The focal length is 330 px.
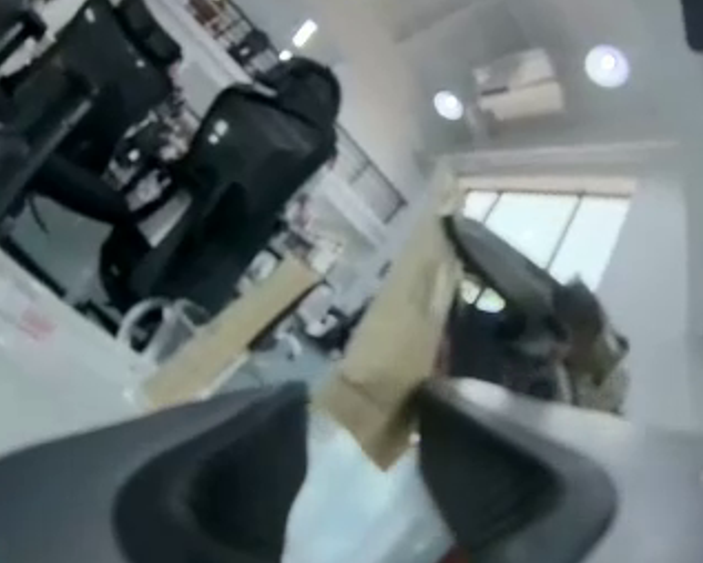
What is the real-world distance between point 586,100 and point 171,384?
19.891 feet

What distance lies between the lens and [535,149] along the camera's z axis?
4478 mm

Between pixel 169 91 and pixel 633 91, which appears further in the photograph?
pixel 633 91

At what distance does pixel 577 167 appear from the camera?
4223mm

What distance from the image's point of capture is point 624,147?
3441 mm

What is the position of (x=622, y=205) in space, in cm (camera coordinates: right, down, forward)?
(375.7, -91.8, 374.6)

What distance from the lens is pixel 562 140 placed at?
426.1 cm

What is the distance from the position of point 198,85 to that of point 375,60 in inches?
128.70

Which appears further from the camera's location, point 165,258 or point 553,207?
point 553,207

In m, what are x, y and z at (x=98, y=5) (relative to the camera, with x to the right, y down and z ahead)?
(-0.948, -0.946, 0.783)

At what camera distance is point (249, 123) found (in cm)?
83.2

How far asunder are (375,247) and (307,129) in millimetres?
5735

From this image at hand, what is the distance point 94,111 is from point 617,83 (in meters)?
4.900

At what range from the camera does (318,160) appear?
0.761 metres

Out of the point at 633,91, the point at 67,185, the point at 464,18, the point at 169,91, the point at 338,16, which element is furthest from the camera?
the point at 338,16

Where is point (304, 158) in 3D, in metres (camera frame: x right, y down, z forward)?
(-0.114, -0.292, 0.755)

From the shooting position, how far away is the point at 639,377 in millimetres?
2516

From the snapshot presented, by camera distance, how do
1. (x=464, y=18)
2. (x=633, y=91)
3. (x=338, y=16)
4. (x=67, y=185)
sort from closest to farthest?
(x=67, y=185) < (x=633, y=91) < (x=464, y=18) < (x=338, y=16)

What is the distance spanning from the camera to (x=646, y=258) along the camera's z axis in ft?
9.629

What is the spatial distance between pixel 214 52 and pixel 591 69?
17.479ft

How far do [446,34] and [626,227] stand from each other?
422.3 centimetres

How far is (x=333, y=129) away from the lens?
0.779 metres
